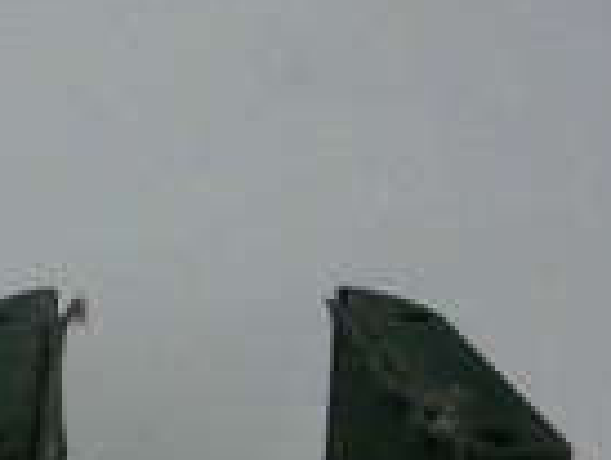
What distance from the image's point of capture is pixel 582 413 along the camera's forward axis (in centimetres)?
14.4

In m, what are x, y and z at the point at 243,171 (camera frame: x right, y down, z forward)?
(-0.012, -0.011, 0.183)

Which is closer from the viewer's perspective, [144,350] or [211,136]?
[144,350]

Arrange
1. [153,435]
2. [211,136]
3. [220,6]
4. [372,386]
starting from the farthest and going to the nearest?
[220,6] → [211,136] → [153,435] → [372,386]

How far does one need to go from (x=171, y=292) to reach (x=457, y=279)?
0.154 feet

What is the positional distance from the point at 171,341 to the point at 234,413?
1.7 centimetres

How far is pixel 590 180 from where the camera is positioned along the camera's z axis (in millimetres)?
191

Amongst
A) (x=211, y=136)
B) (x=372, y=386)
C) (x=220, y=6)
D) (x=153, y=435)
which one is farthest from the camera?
(x=220, y=6)

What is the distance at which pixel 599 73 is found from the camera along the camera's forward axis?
22.3 cm

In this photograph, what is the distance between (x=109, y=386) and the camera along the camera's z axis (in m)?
0.137

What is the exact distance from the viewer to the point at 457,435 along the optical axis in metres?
0.075

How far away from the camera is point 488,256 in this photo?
0.171 meters

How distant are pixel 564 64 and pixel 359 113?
0.050 metres

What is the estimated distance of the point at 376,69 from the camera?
8.57 inches

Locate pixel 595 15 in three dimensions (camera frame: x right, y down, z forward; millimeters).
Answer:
(65, -49, 243)

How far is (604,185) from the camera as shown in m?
0.190

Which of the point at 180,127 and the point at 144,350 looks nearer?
the point at 144,350

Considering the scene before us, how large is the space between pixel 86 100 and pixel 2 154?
2.5 centimetres

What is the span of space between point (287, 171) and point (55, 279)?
0.051m

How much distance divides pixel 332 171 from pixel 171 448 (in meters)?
0.073

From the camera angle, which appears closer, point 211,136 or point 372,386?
point 372,386

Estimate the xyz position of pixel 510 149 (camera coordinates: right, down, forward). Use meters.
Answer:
(0.038, -0.015, 0.197)

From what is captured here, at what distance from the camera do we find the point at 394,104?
0.207 m
